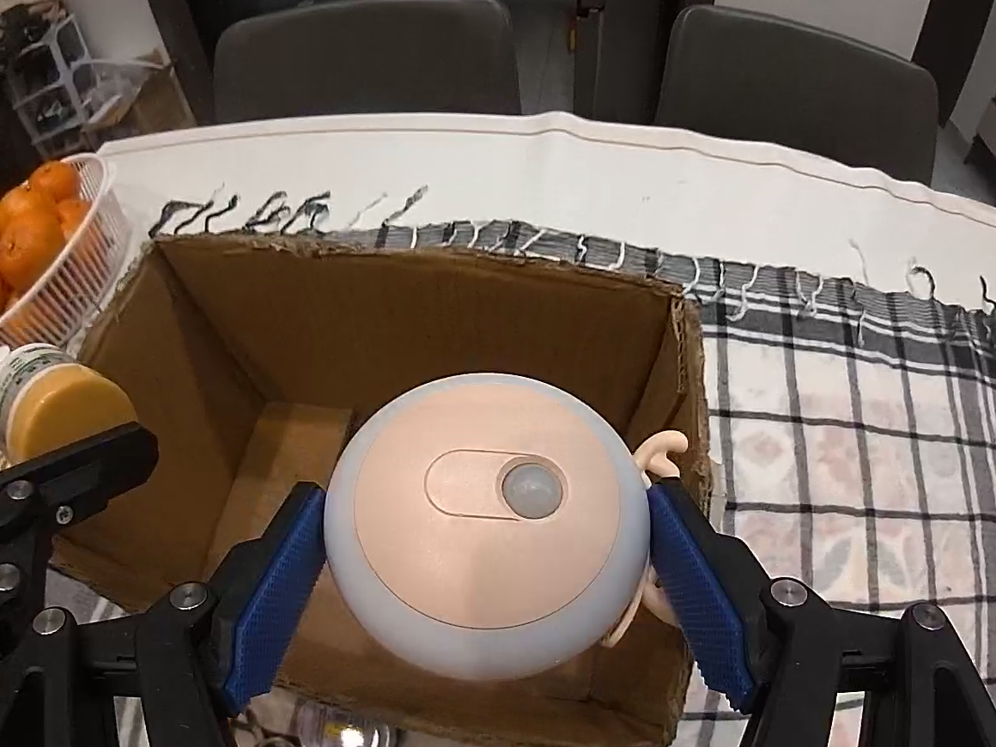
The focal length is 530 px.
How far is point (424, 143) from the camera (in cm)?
48.1
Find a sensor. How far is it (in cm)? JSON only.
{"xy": [532, 490], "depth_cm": 9.7}
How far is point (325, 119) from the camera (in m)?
0.525
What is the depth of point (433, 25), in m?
0.467
